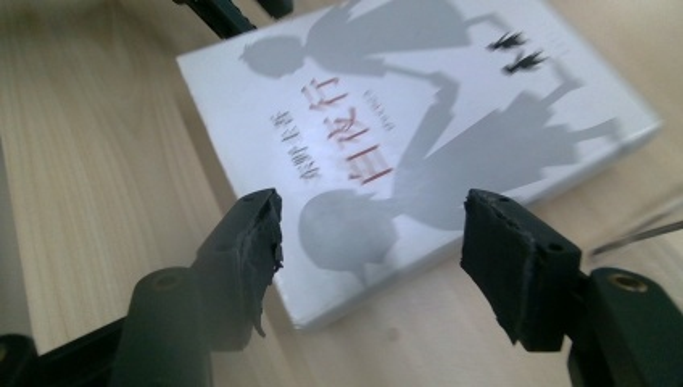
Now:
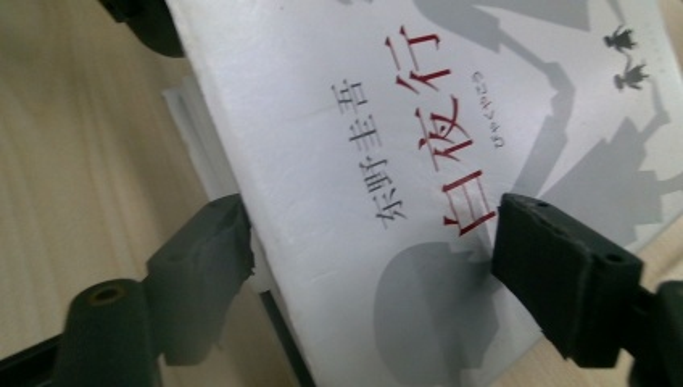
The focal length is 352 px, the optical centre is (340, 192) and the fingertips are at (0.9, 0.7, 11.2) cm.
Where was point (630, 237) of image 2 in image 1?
[538, 177]
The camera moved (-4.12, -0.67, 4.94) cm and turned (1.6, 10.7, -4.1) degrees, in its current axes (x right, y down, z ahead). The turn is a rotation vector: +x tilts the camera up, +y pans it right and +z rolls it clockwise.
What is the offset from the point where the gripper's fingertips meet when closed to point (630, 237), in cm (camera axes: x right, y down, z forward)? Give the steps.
Same point in image 1: (538, 177)
Lens distortion: small
Corrected for the turn = (538, 177) rotated by (-1.6, -10.7, 4.1) degrees = (459, 198)
Shift in x = 459 - 630 = -171 px
Pixels from centre = 459 - 340 = 119 px
Depth = (focal length * move right - pixels from centre * move ahead) / shift = (352 * (-4.12) - 119 * 4.94) / (-171) = (-1450.24 - 587.86) / (-171) = -2038.1 / (-171) = 11.9 cm
Right of the camera = (x - centre x) * depth / focal length = (630 - 340) * 11.9 / 352 = 9.8 cm
Down from the camera = (y - centre y) * depth / focal length = (237 - 192) * 11.9 / 352 = 1.5 cm
Offset = (right, down, depth) - fingertips = (9.8, 1.5, 11.9) - (0.9, 0.7, 11.2) = (8.9, 0.8, 0.7) cm
Between the fingers? no
